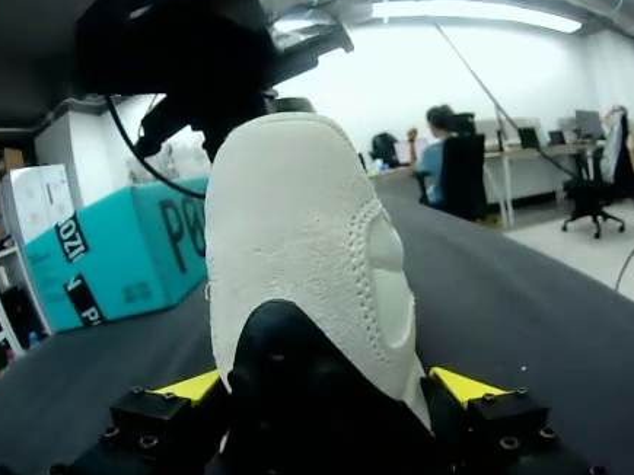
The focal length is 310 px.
| the spot at <378, 76> observed depth | 10 feet. |
| further back: the spot at <254, 260> or the spot at <470, 213> | The spot at <470, 213>. |
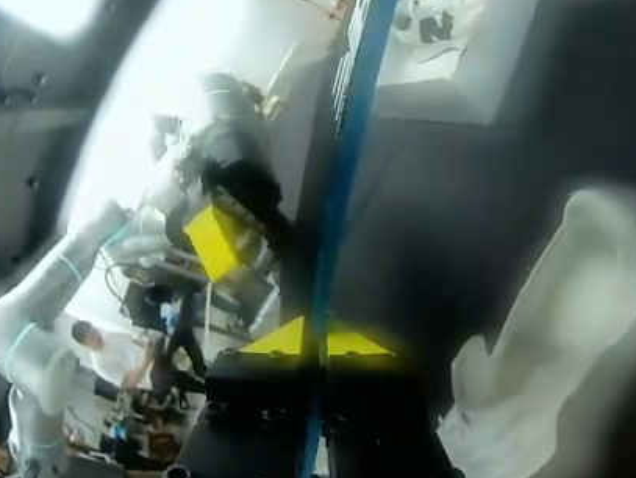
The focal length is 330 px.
| the spot at <75, 89> observed depth | 10 feet. |
| further back: the spot at <232, 149> or the spot at <521, 367> | The spot at <232, 149>. |
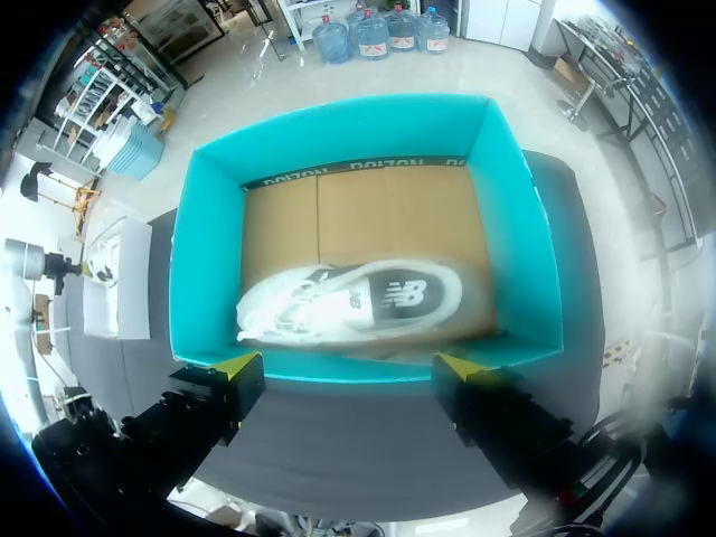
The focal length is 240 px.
| the spot at <177, 116> observed depth | 6 feet. |
| further back: the spot at <241, 260> or the spot at <402, 126> | The spot at <241, 260>. |
